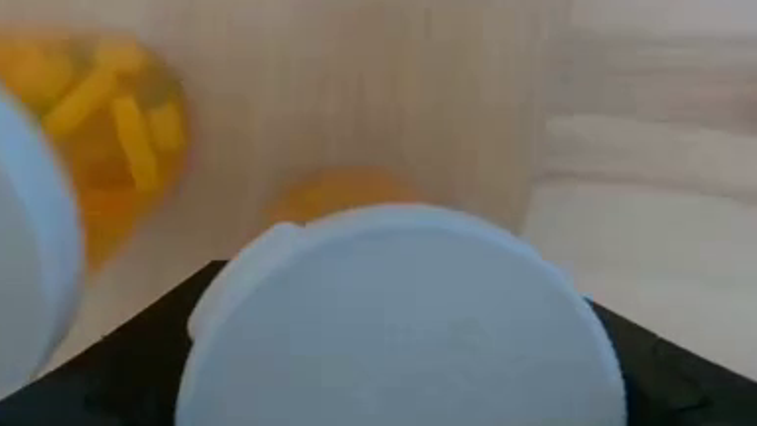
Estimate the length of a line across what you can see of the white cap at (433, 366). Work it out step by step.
Real span ≈ 4.3 cm
Edge pixels: (186, 366), (618, 366)
Apparent span = 618 - 186 = 432 px
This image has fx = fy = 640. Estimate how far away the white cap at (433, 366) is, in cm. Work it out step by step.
Distance = focal length × real span / apparent span = 640 × 4.3 / 432 = 6.4 cm
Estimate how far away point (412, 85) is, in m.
0.123
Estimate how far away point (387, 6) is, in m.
0.120
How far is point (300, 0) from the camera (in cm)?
12.0
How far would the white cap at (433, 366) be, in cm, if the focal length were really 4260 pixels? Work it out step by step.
Distance = focal length × real span / apparent span = 4260 × 4.3 / 432 = 42.4 cm
